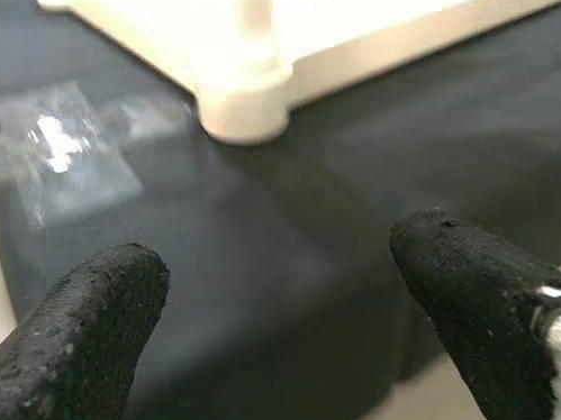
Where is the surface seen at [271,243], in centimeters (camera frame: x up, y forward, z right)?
(-1.5, 20.9, -0.4)

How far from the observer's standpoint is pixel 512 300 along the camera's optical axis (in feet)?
0.216

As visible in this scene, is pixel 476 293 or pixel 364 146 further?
pixel 364 146

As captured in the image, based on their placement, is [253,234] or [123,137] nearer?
[253,234]

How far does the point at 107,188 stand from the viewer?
0.233 m

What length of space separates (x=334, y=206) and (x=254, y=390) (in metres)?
0.096

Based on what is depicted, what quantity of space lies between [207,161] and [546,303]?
212 mm

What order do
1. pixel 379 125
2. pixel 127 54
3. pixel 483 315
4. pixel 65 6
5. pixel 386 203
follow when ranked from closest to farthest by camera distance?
pixel 483 315 → pixel 386 203 → pixel 379 125 → pixel 127 54 → pixel 65 6

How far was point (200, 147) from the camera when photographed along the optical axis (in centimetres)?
26.5

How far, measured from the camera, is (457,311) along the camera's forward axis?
79mm

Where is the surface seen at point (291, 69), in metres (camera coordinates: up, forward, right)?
(0.087, 0.281, 0.007)

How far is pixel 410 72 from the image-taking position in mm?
345

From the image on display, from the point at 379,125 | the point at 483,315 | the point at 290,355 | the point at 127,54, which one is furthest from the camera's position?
the point at 127,54

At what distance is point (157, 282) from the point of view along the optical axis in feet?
0.324

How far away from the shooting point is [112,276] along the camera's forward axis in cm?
8.1

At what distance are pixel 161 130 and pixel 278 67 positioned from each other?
0.080m

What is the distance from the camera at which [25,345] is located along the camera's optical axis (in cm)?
6.1

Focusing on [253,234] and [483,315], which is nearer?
[483,315]

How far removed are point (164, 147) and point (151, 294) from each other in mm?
182

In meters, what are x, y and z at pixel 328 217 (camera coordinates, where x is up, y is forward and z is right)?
(-0.004, 0.224, 0.024)

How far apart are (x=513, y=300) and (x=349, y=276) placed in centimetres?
13.8

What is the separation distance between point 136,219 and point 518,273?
0.180 metres

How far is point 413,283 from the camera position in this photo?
0.312 feet
